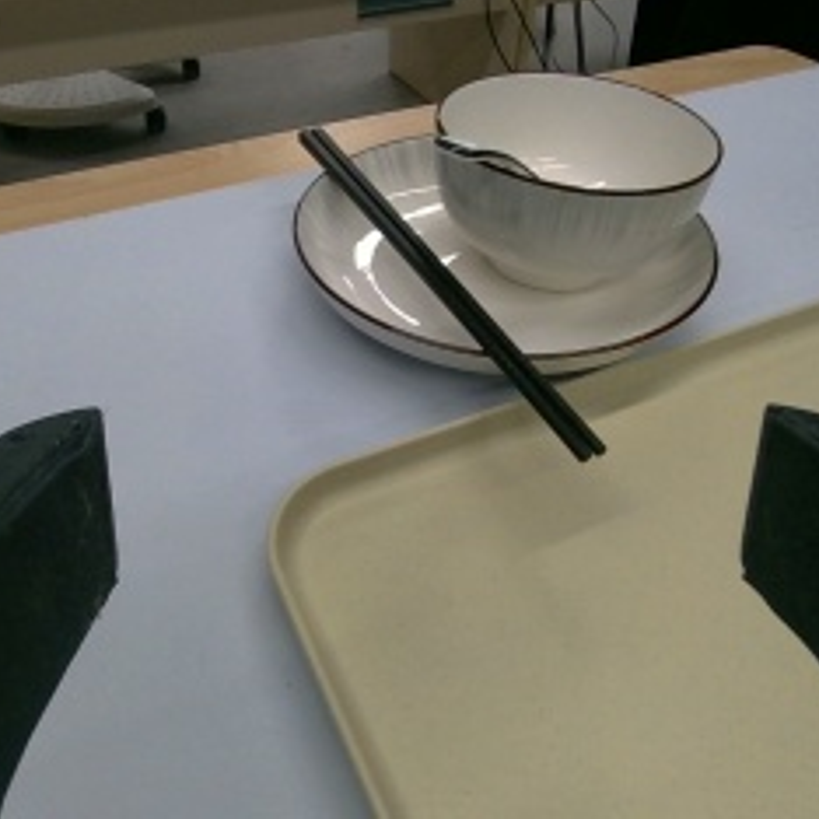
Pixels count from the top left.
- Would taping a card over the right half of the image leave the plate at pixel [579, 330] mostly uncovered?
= no
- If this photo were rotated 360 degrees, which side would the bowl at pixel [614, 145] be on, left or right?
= right
